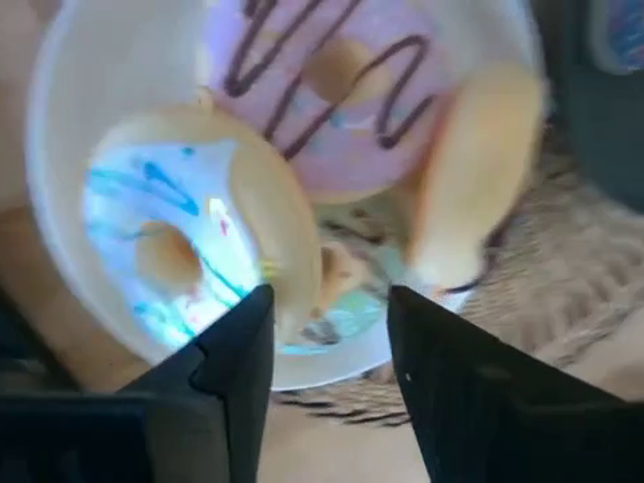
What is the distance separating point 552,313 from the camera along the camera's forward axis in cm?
28.1

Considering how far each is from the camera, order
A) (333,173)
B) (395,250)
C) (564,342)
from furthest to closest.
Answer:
(564,342)
(395,250)
(333,173)

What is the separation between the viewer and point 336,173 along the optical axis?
137 mm

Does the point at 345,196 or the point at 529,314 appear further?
the point at 529,314

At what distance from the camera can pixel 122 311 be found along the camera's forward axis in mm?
156

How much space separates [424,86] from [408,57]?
0.01m

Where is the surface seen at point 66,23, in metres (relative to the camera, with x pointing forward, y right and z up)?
(0.127, -0.079, 0.068)

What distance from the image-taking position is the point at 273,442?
0.24 meters

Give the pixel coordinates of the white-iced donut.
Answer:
[177, 220]

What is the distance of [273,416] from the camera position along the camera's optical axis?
0.23 metres

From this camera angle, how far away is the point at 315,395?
0.767 ft

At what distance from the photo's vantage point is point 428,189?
0.14 metres

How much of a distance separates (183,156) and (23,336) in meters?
0.12

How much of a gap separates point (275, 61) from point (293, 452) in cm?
21.6

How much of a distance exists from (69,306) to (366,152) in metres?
0.14

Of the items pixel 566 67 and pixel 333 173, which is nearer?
pixel 333 173

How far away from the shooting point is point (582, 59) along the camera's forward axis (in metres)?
0.21

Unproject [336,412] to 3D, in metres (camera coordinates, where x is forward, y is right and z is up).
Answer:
(0.244, 0.007, -0.096)
